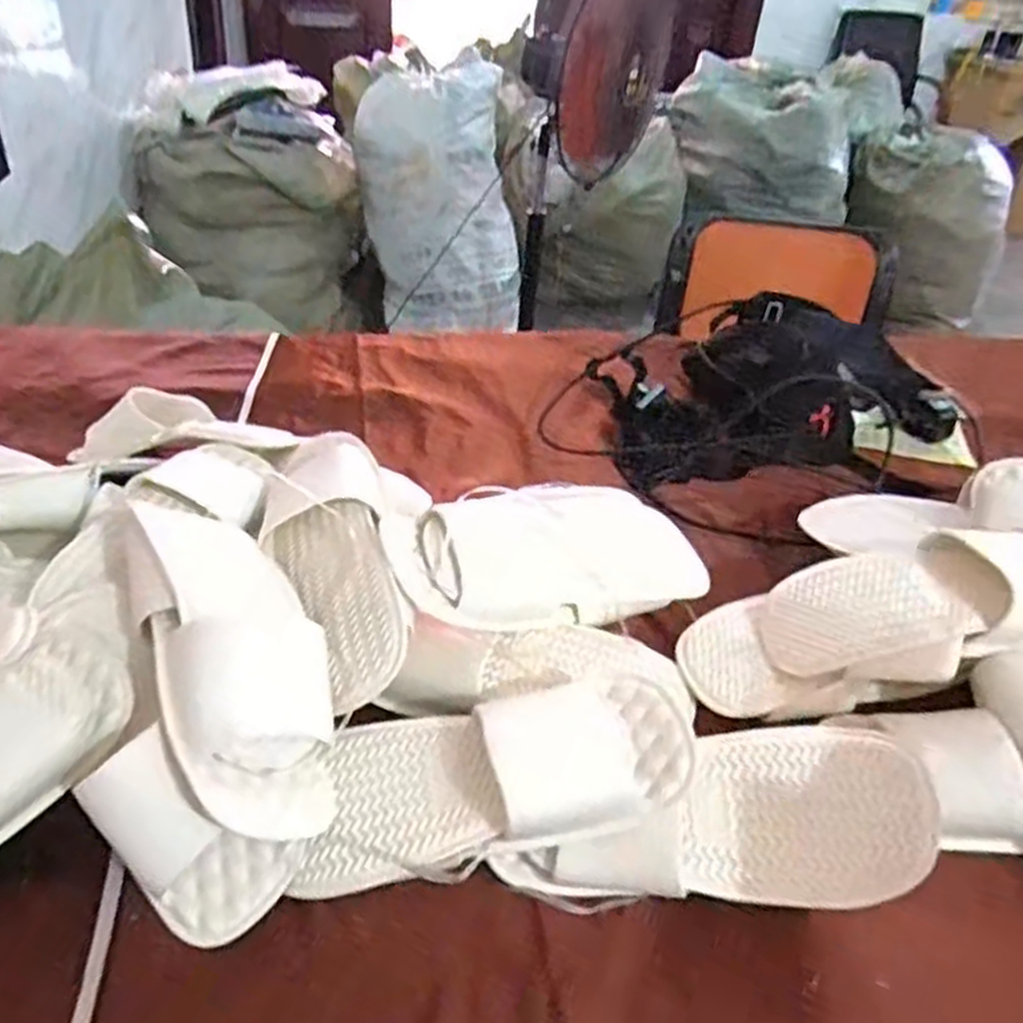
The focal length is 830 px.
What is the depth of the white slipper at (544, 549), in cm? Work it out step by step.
Edges: (392, 564), (695, 549)
Real span across the line of sight ≈ 23.1 cm
Span in pixels = √((695 − 392)² + (564 − 549)²) = 303 px
Distance from the camera = focal length × real span / span in pixels = 830 × 23.1 / 303 = 63.3 cm
